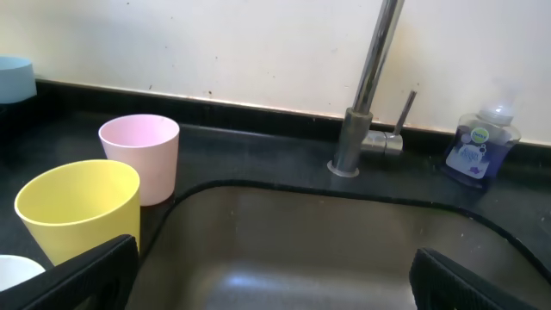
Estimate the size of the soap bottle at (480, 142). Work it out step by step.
Physical span ≈ 14.0 cm
Edge pixels: (457, 179), (512, 94)
Apparent span = √((512 − 457)² + (179 − 94)²) = 101 px
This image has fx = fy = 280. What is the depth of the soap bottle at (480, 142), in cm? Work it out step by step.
Distance from the camera = focal length × physical span ÷ apparent span = 280 × 14.0 ÷ 101 = 38.8 cm
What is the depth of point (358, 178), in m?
0.402
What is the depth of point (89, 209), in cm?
23.7
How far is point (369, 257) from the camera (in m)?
0.421
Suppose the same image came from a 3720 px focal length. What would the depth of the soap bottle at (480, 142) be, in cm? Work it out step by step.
Distance from the camera = focal length × physical span ÷ apparent span = 3720 × 14.0 ÷ 101 = 515.6 cm
